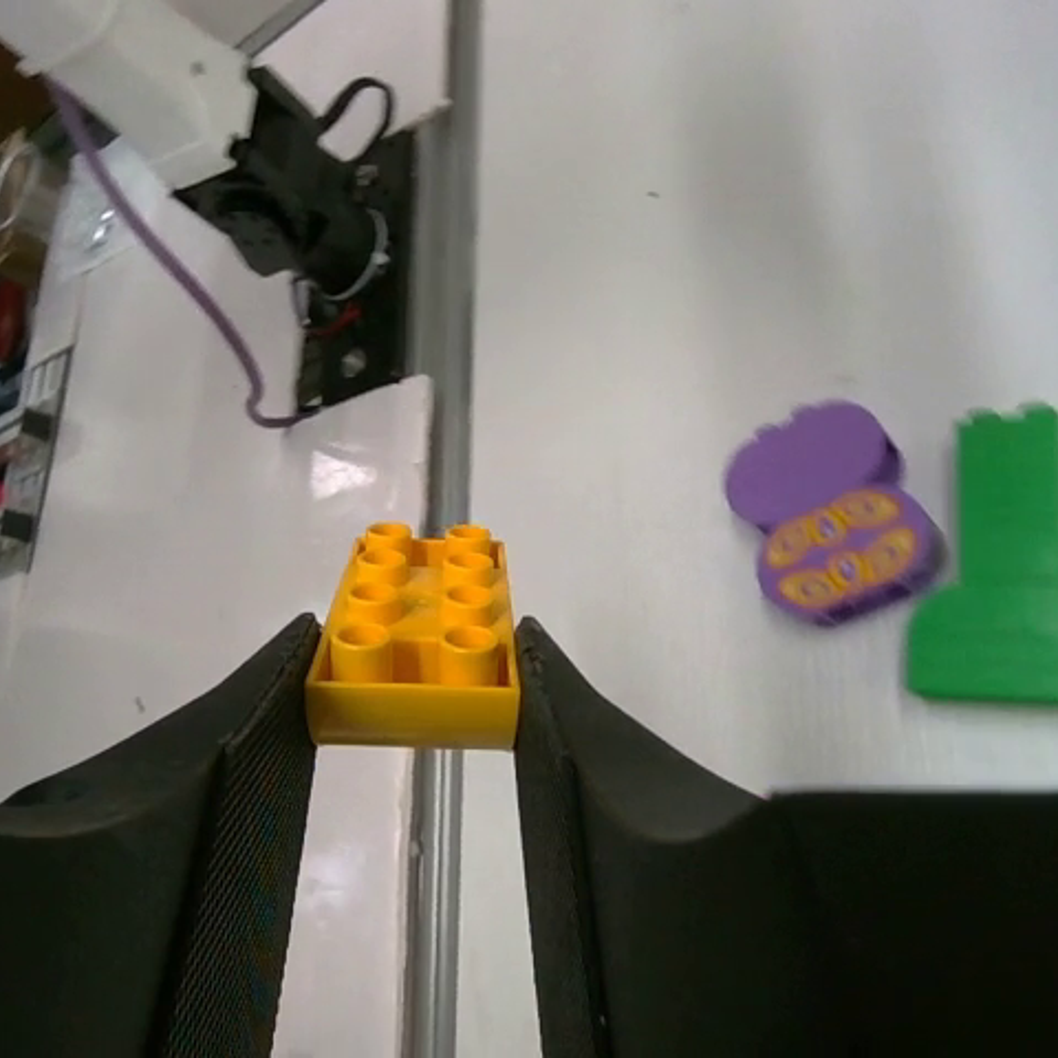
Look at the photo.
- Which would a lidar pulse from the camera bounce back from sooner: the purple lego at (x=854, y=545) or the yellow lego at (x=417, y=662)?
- The yellow lego
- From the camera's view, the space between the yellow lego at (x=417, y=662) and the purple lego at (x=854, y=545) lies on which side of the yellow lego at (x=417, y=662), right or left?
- Right
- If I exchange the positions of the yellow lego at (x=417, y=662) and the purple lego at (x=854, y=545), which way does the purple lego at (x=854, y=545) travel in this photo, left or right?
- Left
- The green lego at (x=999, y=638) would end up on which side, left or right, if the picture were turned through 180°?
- Left
